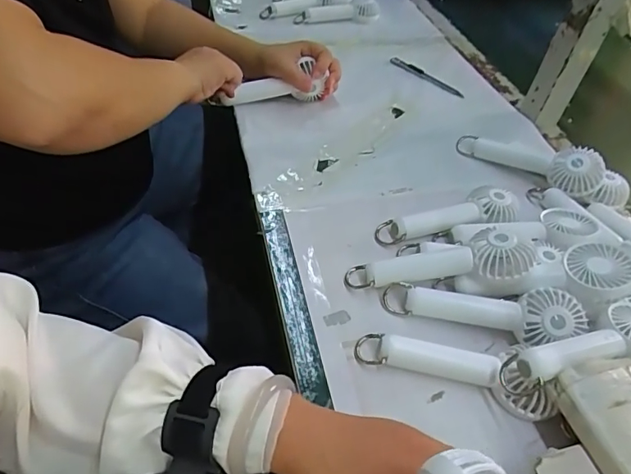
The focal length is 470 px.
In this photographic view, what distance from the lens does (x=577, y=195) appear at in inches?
21.42

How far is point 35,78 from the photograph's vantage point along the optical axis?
310 millimetres

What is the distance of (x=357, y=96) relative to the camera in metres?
0.68

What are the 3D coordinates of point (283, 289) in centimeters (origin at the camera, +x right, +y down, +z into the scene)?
(-3.0, 4.8, 43.6)

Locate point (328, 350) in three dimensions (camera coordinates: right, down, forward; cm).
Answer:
(1.1, 9.5, 39.7)

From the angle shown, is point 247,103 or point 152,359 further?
point 247,103

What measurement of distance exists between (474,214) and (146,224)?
18.26 inches

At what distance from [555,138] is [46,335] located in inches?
25.73

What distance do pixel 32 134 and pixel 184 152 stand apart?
1.807 feet

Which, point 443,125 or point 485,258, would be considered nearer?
point 485,258

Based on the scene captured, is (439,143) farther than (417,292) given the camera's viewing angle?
Yes

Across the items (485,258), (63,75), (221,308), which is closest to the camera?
(63,75)

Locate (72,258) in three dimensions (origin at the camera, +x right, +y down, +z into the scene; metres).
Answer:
(-0.324, 0.029, 0.629)

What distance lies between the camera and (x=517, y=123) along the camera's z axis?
0.67m

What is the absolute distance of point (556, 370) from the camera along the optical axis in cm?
34.6

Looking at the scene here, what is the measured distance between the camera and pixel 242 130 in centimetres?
61.3

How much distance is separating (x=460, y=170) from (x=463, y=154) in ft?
0.11

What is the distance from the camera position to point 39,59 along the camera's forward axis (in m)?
0.32

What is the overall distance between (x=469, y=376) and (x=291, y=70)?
1.442ft

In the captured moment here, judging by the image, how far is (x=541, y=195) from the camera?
1.822ft

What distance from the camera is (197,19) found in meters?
0.66

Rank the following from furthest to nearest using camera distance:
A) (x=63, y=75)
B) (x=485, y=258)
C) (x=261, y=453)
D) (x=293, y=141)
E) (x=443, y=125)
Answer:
(x=443, y=125) > (x=293, y=141) > (x=485, y=258) > (x=63, y=75) > (x=261, y=453)

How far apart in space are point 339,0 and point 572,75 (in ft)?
1.55
